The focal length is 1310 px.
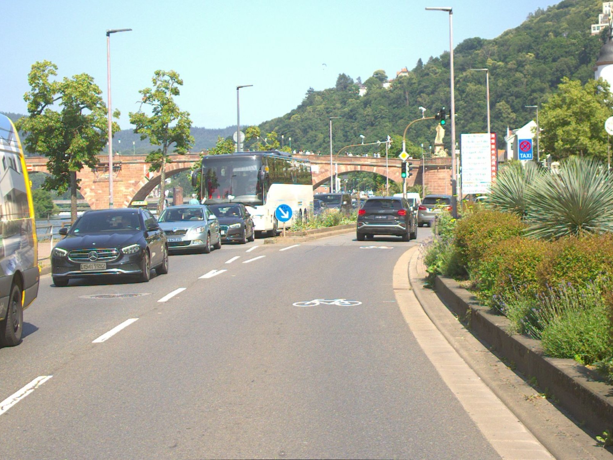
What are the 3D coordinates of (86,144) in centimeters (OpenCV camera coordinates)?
(-773, -300, 4606)

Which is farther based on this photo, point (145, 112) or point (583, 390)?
point (145, 112)

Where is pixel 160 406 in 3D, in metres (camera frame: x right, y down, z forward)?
(-1.09, 1.32, 9.82)

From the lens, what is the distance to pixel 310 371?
11.7 meters

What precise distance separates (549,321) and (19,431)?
4069 millimetres

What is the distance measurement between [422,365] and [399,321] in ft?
14.6

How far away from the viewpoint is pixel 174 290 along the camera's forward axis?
76.9 ft

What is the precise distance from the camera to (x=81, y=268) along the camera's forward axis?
82.3ft

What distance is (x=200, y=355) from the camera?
43.6ft

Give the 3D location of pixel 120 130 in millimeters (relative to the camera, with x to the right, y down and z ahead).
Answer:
(-5992, -3183, 42328)

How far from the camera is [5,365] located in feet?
42.4

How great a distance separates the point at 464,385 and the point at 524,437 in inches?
88.8

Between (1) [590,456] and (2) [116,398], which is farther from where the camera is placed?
(2) [116,398]

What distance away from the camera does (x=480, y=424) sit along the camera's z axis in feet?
28.8

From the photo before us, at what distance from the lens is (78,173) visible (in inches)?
1886

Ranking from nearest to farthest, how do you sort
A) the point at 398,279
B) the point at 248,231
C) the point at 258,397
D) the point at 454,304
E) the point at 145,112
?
1. the point at 258,397
2. the point at 454,304
3. the point at 398,279
4. the point at 248,231
5. the point at 145,112

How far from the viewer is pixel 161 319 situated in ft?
57.3

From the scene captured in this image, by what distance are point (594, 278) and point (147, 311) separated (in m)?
9.90

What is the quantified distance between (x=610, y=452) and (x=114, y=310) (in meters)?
12.7

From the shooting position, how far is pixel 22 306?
1407cm

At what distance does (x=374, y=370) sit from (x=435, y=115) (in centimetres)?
5893

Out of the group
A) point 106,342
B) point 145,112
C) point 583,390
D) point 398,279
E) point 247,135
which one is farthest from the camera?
point 247,135

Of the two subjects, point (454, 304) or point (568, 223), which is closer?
point (568, 223)
